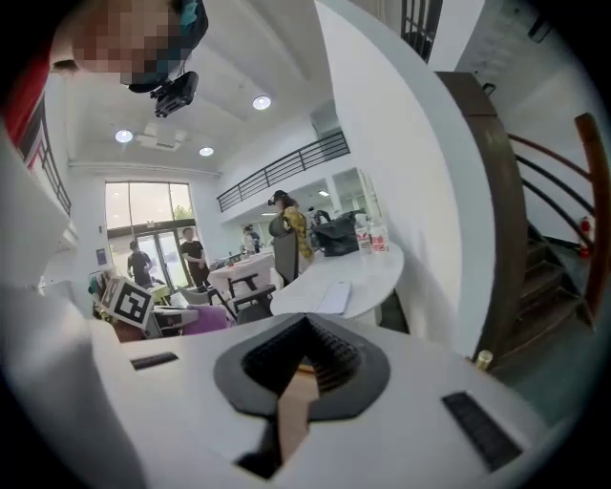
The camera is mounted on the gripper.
Operator: Which one is more in the foreground, the purple cloth near x=206, y=318 or point x=305, y=286?
Robot: The purple cloth near x=206, y=318
Operator: Point x=175, y=266 vs point x=252, y=150: is the first one nearer the camera?
Robot: Yep
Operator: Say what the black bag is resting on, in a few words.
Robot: on the white table
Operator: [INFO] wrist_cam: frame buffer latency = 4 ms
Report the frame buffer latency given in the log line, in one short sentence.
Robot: The frame buffer latency is 4 ms.
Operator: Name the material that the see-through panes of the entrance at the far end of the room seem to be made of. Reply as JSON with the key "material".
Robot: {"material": "glass"}
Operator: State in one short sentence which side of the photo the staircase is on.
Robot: The staircase is on the right side of the photo.
Operator: Is the camera more than 0.38 m away from point x=340, y=250?
Robot: Yep
